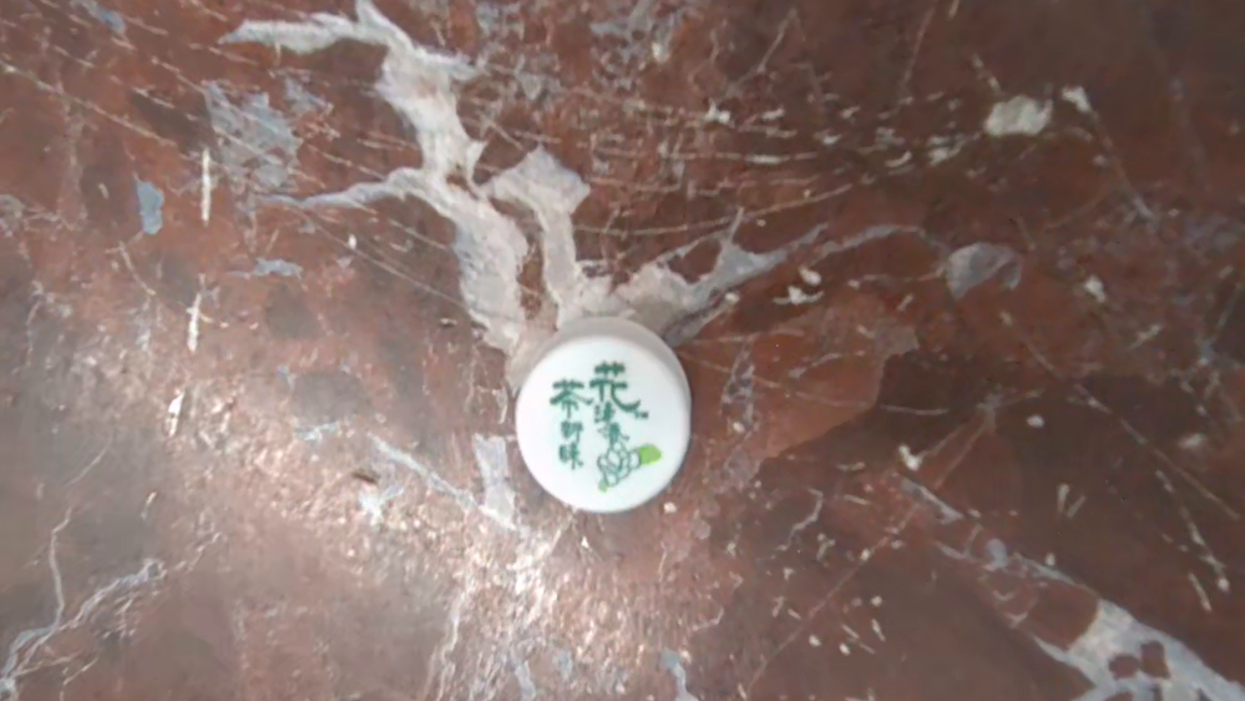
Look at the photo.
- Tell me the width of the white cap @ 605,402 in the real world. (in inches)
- roughly 1.2 in
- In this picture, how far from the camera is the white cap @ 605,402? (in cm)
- roughly 13.9 cm
